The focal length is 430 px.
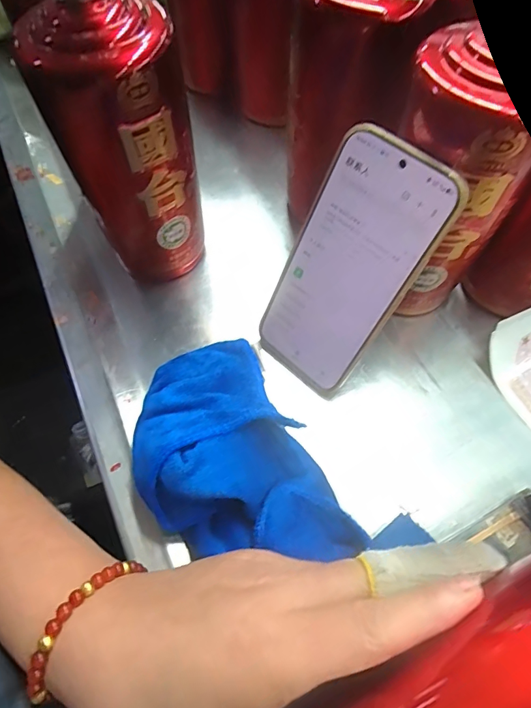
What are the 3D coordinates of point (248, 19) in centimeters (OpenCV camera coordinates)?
(-1.6, -30.0, 38.4)

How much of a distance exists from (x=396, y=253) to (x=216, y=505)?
0.174 metres

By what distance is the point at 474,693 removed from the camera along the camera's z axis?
5.96 inches

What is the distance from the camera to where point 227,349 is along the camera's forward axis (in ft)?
1.008

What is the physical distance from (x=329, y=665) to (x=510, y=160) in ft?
0.743

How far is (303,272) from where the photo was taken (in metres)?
0.280

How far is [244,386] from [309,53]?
0.212 metres

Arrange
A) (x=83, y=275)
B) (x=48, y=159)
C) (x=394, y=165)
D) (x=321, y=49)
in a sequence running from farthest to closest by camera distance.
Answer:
1. (x=48, y=159)
2. (x=83, y=275)
3. (x=321, y=49)
4. (x=394, y=165)

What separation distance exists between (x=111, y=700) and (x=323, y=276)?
9.08 inches

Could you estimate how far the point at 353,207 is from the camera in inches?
9.54

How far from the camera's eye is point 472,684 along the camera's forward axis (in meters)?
0.153

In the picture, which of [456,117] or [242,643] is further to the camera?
[456,117]

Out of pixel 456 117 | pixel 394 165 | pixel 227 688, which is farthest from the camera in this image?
pixel 394 165

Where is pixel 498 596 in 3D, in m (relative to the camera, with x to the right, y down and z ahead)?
(0.090, 0.094, 0.165)

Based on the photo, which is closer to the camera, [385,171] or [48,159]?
[385,171]

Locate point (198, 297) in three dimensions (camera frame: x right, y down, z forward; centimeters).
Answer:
(-5.4, -4.6, 34.7)

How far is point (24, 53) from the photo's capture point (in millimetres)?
233

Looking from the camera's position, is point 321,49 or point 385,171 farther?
point 321,49

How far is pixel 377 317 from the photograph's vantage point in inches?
10.10

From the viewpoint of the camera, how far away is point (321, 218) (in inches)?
10.11

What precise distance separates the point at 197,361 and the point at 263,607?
0.564ft

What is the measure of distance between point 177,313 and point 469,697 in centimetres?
28.2

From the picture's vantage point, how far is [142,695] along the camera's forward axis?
0.154m
